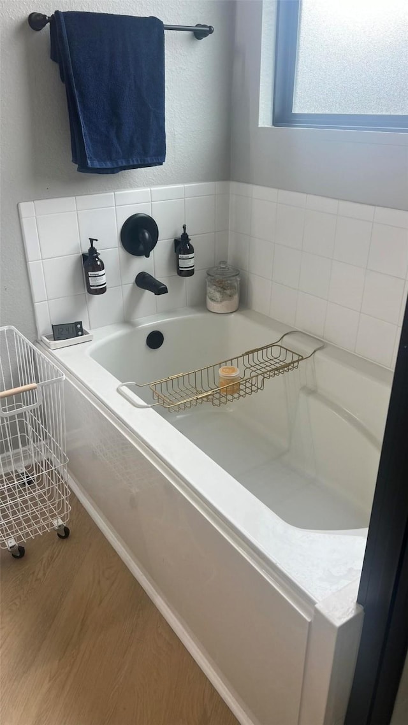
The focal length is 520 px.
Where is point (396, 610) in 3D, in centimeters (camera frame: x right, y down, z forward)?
(32, 41, 86)

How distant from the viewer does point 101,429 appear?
5.18 feet

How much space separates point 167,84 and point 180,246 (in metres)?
0.58

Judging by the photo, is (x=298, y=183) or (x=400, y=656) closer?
(x=400, y=656)

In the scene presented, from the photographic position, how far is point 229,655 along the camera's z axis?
48.1 inches

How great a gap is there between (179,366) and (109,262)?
52 centimetres

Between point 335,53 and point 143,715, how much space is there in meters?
2.01

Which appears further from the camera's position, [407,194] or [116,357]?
[116,357]

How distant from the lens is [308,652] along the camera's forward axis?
0.95m

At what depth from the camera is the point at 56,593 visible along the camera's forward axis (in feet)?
5.22

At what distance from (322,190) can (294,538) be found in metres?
1.17

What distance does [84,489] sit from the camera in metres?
1.93

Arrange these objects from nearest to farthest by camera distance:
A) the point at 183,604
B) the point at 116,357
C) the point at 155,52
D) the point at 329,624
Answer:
1. the point at 329,624
2. the point at 183,604
3. the point at 155,52
4. the point at 116,357

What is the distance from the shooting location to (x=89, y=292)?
191 cm

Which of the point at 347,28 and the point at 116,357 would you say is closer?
the point at 347,28

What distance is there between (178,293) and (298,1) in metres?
1.12

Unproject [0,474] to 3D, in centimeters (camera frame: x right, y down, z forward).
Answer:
(-78, 43, 199)

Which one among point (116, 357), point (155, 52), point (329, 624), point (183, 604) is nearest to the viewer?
point (329, 624)

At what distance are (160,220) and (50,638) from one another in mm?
1486

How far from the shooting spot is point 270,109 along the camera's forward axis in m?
1.96

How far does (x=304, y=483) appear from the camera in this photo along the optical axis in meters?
1.77

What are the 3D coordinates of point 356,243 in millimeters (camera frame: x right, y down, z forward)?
(490, -384, 1661)

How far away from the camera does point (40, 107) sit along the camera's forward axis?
1.65 m
